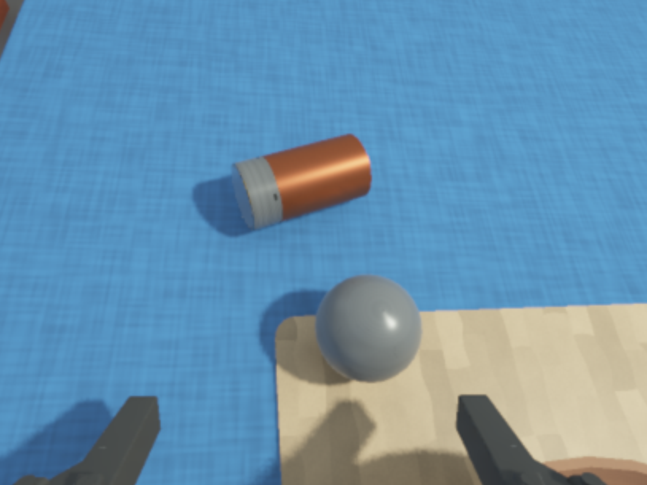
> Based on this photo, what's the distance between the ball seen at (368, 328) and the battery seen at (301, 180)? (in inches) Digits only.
3.0
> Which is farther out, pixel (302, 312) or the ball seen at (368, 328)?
pixel (302, 312)
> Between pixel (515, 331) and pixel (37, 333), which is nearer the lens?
pixel (37, 333)
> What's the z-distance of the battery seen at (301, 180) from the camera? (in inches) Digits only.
8.1
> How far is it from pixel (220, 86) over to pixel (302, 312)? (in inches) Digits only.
5.7
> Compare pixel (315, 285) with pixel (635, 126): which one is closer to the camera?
pixel (315, 285)
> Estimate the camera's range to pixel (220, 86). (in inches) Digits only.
10.5
